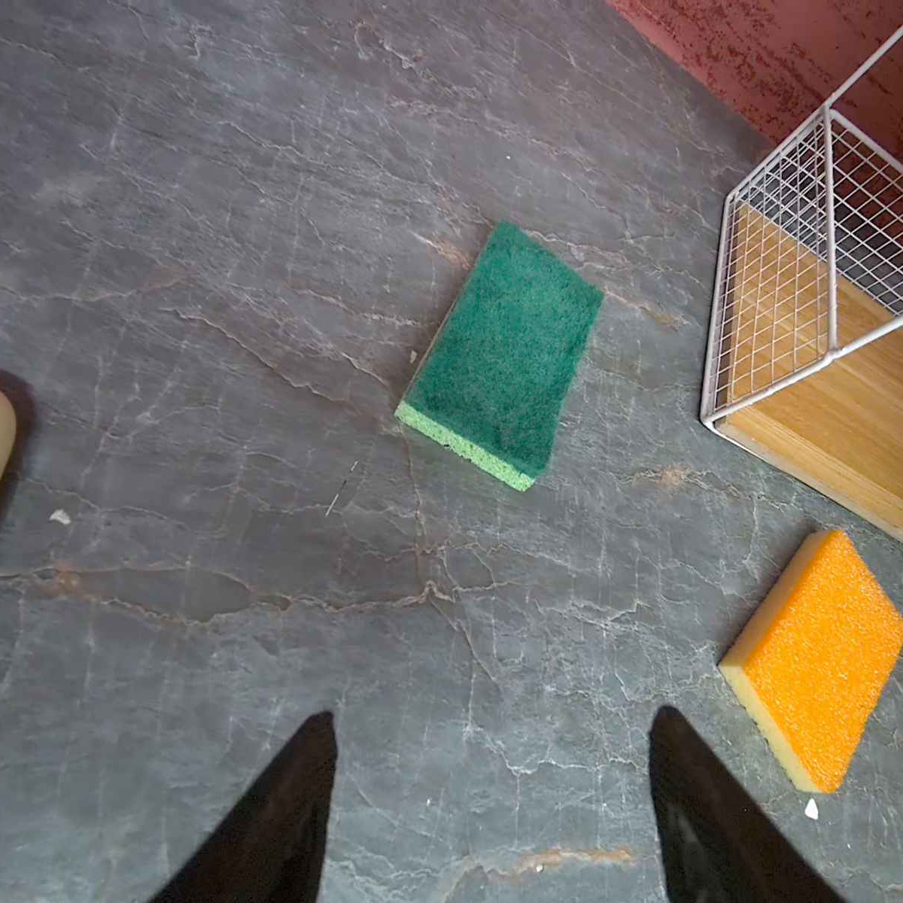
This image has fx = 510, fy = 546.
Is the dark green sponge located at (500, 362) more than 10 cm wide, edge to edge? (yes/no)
no
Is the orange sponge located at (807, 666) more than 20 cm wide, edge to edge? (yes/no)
no
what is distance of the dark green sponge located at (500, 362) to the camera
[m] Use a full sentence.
The z-distance from the camera to the dark green sponge located at (500, 362) is 0.24 m.
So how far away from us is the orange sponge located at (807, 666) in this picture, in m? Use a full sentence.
The orange sponge located at (807, 666) appears at a camera distance of 0.25 m.
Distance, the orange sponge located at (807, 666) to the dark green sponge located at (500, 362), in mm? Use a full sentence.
From the orange sponge located at (807, 666) to the dark green sponge located at (500, 362) it is 209 mm.
